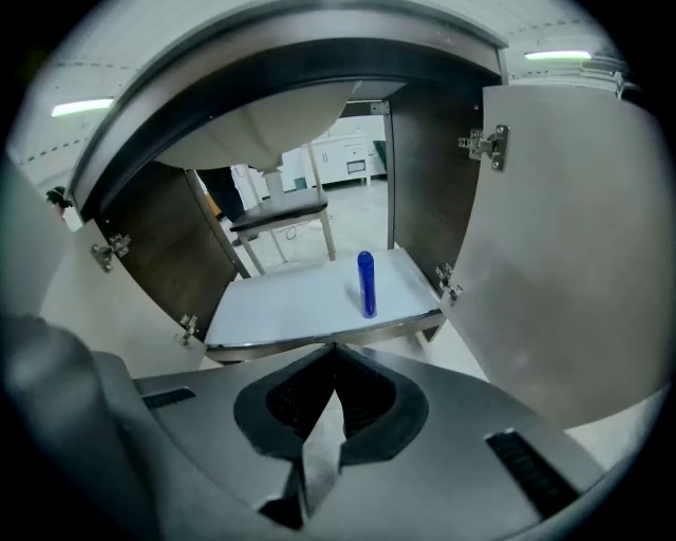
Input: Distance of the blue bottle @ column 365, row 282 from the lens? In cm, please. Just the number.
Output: 28.7
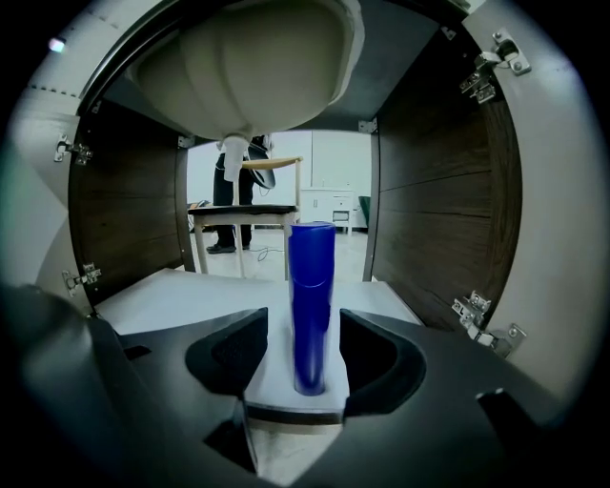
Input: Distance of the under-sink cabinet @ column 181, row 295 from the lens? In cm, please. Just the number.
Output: 25.4
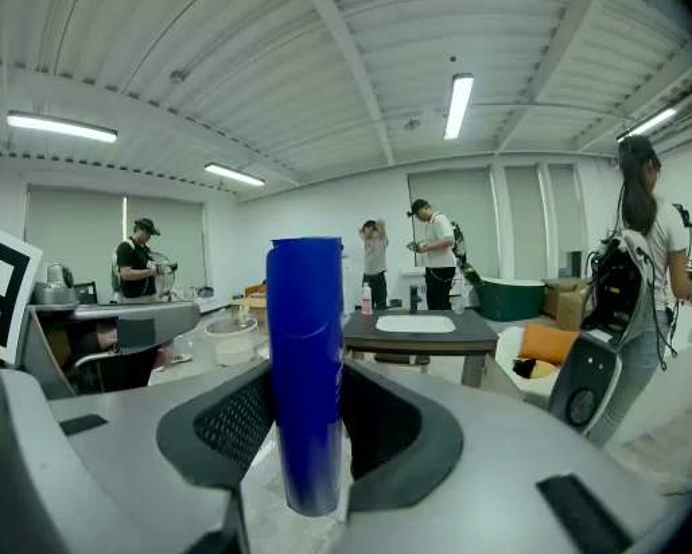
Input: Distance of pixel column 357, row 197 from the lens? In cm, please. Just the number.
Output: 364.3
